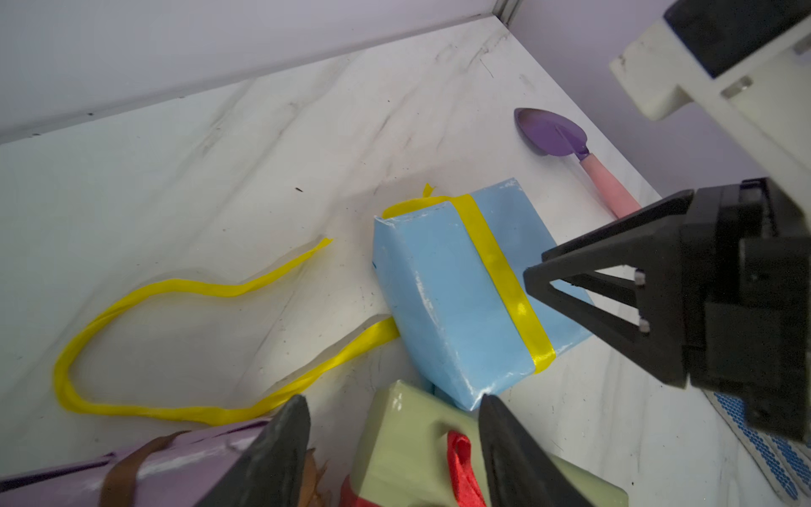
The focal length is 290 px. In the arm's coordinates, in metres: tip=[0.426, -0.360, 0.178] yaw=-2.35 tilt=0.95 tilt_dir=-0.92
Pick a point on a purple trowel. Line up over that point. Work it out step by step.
Purple trowel: pixel (552, 131)
Where the gripper would land: (361, 406)
Error right in the image ≈ 0.230 m
Error up in the image ≈ 0.301 m
Image right, in the arm's axes = (cos(yaw), sin(yaw)) = (cos(-2.35), sin(-2.35)) = (-0.703, -0.711)
Image up, in the arm's axes = (-sin(yaw), cos(yaw)) = (0.711, -0.703)
Move = error right * image right + error up * image up = 0.230 * (-0.703, -0.711) + 0.301 * (0.711, -0.703) = (0.052, -0.375) m
Target = tip + move = (0.426, -0.360) + (0.052, -0.375) = (0.478, -0.735) m
Length of the move = sqrt(0.052^2 + (-0.375)^2) = 0.379 m
Already lined up (within 0.02 m)? 0.379 >= 0.02, so no
